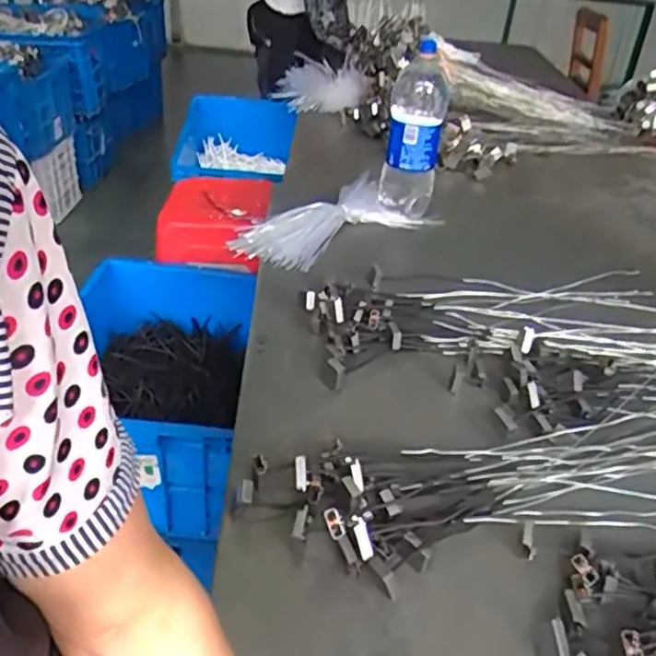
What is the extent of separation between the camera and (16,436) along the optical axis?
10.24 inches

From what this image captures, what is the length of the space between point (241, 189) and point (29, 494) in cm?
149.9

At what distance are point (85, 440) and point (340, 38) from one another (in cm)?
248.0

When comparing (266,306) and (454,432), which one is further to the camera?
(266,306)

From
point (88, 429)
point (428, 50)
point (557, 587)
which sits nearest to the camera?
point (88, 429)

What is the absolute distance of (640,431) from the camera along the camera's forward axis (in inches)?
32.82

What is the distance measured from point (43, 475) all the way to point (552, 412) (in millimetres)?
720

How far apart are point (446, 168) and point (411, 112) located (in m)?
0.47

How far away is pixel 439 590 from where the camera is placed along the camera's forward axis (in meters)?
0.64

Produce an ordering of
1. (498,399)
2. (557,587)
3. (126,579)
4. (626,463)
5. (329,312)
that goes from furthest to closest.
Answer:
(329,312) → (498,399) → (626,463) → (557,587) → (126,579)

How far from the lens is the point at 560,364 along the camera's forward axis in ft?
3.00

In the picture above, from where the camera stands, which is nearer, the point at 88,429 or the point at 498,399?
the point at 88,429

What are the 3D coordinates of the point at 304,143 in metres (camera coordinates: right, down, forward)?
(-0.069, -0.541, 1.944)

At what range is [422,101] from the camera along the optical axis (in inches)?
48.07

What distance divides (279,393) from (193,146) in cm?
165.3

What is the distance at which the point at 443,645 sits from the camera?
59.8 cm

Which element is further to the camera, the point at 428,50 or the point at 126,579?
the point at 428,50

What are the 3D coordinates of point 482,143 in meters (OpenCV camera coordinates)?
(0.422, -0.506, 1.818)

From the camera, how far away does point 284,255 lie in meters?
1.17

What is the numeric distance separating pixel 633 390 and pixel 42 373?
82.4 centimetres

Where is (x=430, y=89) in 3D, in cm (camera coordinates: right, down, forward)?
(18.6, -43.2, 120.4)

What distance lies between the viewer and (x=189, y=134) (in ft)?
7.29

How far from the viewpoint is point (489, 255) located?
5.140 feet
